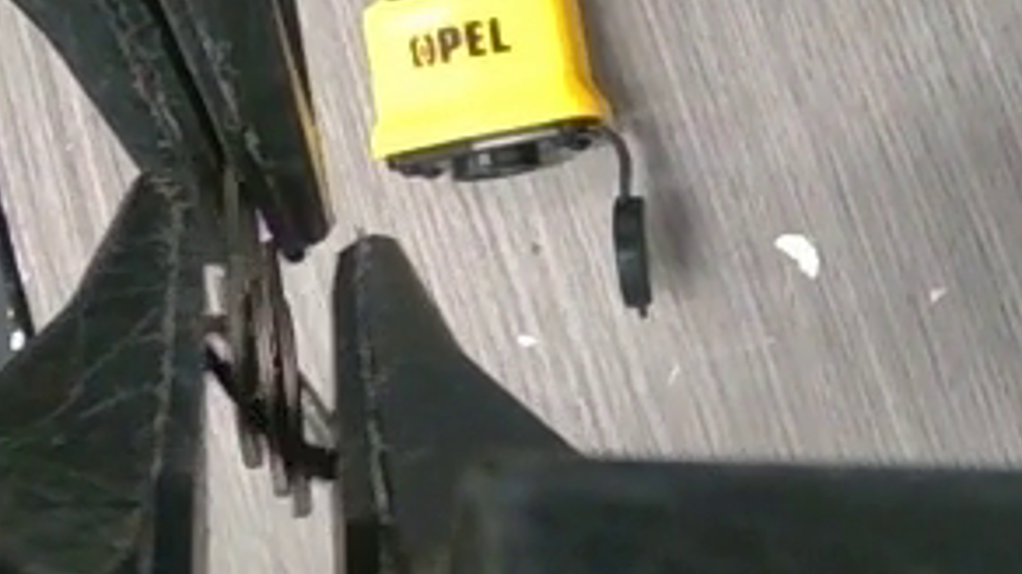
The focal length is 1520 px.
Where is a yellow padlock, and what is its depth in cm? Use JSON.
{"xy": [491, 106], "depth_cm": 31.5}
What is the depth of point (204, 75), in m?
0.14
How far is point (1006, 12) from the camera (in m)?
0.30
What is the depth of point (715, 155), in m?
0.32
